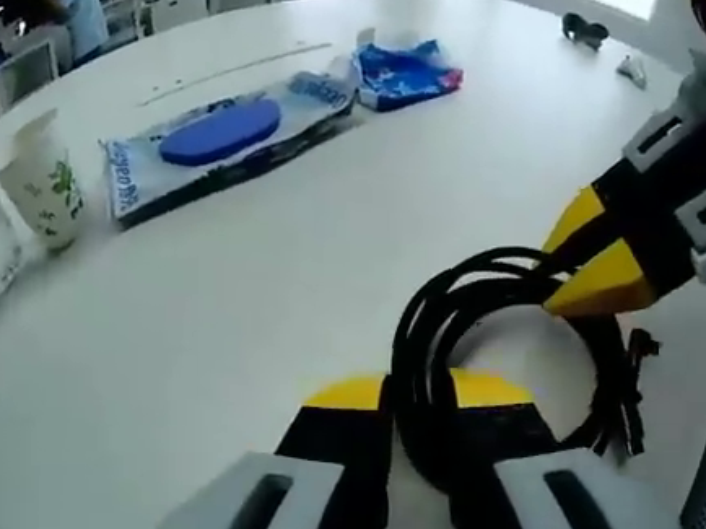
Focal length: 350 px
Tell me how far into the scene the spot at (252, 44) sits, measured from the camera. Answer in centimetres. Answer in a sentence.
I'd say 45.9 cm.
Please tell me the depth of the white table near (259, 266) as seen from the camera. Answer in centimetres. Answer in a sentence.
It's about 17.8 cm away.
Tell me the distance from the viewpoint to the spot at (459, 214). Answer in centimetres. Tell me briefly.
20.0 cm or so.
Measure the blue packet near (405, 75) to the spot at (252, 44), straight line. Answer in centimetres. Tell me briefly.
Straight line: 30.5 cm.
